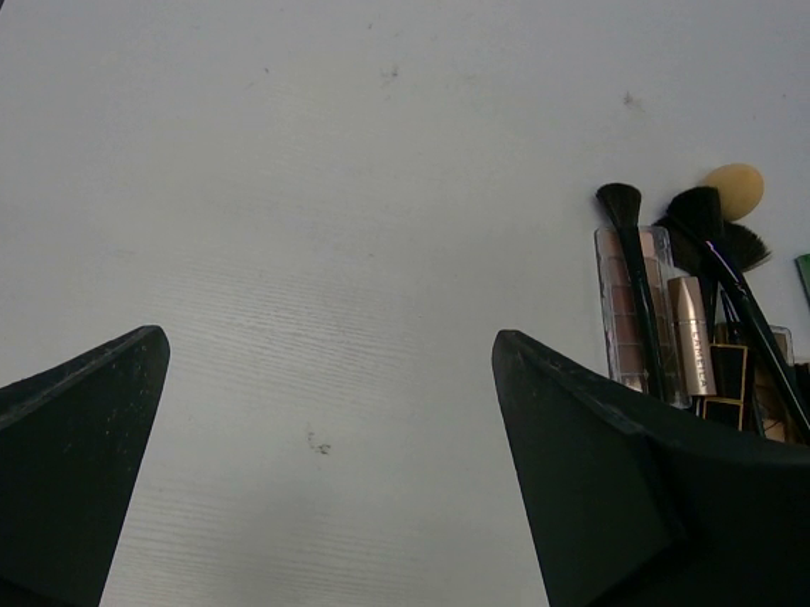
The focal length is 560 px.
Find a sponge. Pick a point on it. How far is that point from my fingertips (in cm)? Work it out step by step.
Where the fingertips would meet: pixel (329, 338), depth ≈ 14.9 cm
Sponge: pixel (735, 185), depth ≈ 38.7 cm
Forward = object depth - fingertip depth = 38.7 - 14.9 = 23.8 cm
Right of the fingertips ≈ 27.8 cm
Down from the fingertips ≈ -8.1 cm
Total distance = √(forward² + right² + down²) = √(23.8² + 27.8² + (-8.1)²) = 37.5 cm
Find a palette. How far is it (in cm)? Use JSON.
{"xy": [624, 309], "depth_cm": 37.4}
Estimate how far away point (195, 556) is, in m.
0.315
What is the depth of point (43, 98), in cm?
37.3
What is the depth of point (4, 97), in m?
0.371
